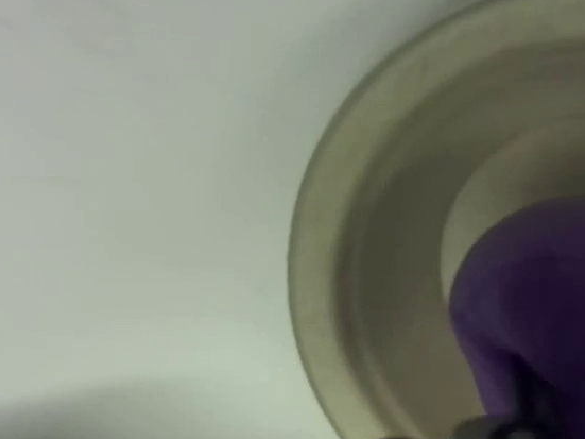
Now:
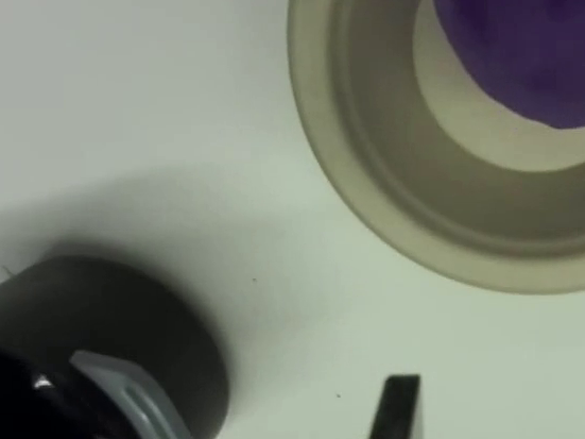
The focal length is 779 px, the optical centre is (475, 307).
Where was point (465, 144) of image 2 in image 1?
hidden
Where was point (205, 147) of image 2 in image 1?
[191, 361]
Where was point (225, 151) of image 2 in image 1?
[214, 367]
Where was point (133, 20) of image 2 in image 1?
[116, 223]
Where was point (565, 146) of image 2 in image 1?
out of view
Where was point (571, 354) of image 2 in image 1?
out of view
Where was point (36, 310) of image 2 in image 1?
out of view
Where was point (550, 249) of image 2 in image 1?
out of view
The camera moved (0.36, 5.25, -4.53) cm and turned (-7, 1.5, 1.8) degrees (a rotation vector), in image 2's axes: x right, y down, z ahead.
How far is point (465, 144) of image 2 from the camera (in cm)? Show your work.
Match in image 1: hidden, so can't triangulate
Estimated depth ≈ 29.4 cm
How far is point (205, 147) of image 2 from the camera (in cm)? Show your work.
Match in image 1: (191, 361)
Lens distortion: small
Without the rotation = (191, 361) rotated by (7, -1.5, -1.8) degrees = (169, 275)
Parallax in y = 275 - 147 = 128 px
Pixels from centre = 275 - 307 = -32 px
Depth = (focal length * move down - pixels from centre * move ahead) / parallax = (779 * 5.25 - (-32) * (-4.53)) / 128 = (4089.75 - 144.96) / 128 = 3944.79 / 128 = 30.8 cm
